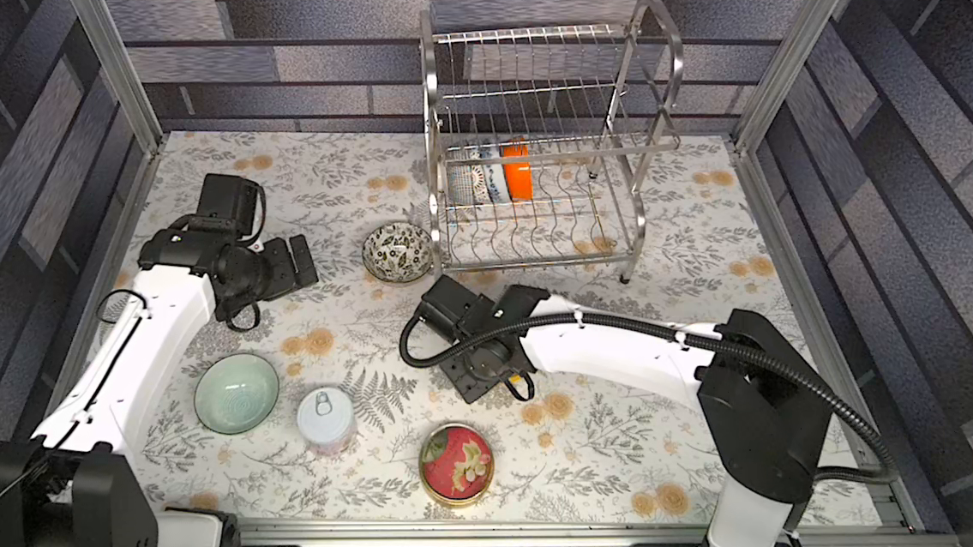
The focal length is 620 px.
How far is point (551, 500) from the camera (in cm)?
81.8
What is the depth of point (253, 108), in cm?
122.5
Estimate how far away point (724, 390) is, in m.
0.462
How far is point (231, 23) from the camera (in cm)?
108.0
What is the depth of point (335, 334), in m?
0.970
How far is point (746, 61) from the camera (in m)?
1.148
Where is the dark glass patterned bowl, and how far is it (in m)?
(462, 177), 1.006 m
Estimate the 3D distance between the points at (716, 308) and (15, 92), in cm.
109.5
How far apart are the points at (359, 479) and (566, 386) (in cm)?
32.4
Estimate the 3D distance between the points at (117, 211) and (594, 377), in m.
0.952
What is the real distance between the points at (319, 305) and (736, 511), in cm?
63.3
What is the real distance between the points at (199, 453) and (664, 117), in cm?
77.5
